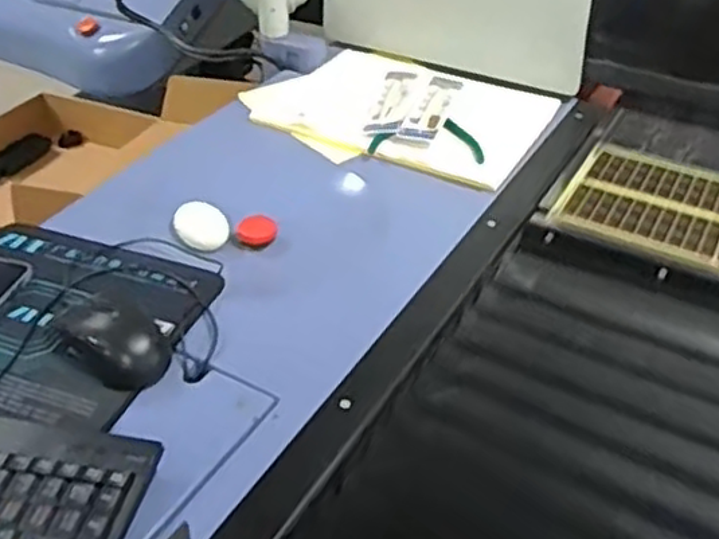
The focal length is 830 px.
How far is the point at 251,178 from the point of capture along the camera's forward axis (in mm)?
892

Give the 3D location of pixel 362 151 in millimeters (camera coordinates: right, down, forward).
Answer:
(3, -134, 932)

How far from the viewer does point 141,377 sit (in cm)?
64.9

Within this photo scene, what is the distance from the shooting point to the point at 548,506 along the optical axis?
1.963ft

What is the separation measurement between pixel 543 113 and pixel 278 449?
0.615m

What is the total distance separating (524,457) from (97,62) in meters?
1.419

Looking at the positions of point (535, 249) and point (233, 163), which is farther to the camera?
point (233, 163)

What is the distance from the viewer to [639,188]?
0.889 m

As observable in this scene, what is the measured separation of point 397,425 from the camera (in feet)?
2.055

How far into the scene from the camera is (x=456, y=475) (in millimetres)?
607

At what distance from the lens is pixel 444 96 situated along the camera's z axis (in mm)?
1032

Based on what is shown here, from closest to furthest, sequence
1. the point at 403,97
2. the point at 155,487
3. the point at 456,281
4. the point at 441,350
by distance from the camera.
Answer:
the point at 155,487 < the point at 441,350 < the point at 456,281 < the point at 403,97

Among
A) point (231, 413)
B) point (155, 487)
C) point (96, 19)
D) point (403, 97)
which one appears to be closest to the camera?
point (155, 487)

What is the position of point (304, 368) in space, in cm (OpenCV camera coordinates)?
(-4.3, 7.6, 66.6)

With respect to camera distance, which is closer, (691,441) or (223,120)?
(691,441)

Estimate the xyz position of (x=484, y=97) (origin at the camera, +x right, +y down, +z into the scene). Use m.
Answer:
(0.161, -0.221, 1.050)

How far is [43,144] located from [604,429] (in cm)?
119.9

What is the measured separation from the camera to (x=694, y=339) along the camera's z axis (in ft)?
2.325

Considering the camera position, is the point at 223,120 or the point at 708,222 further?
the point at 223,120

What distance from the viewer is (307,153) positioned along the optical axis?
931 mm

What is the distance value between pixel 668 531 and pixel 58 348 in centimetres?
46.8

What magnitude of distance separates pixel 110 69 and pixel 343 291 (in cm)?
119.4

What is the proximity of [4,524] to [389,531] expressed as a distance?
0.239 m
